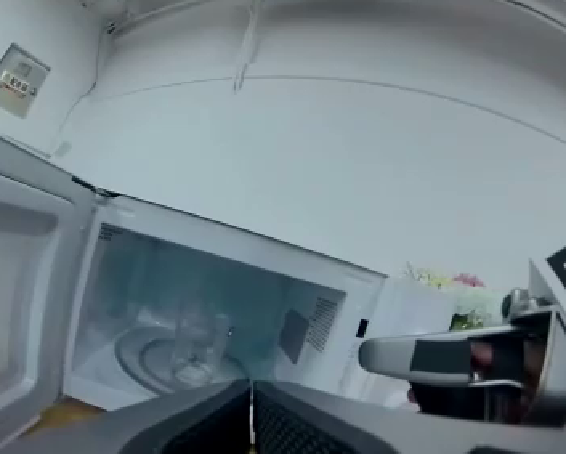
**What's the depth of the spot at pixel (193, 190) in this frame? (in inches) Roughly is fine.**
Roughly 53 in

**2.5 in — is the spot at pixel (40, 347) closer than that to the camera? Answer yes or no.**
No

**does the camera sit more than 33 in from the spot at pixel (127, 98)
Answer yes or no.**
Yes

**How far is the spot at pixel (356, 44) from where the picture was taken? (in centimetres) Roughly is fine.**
Roughly 145 cm

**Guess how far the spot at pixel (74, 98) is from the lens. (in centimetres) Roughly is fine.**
Roughly 182 cm

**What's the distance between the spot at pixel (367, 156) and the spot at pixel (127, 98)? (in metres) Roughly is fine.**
Roughly 1.98 m

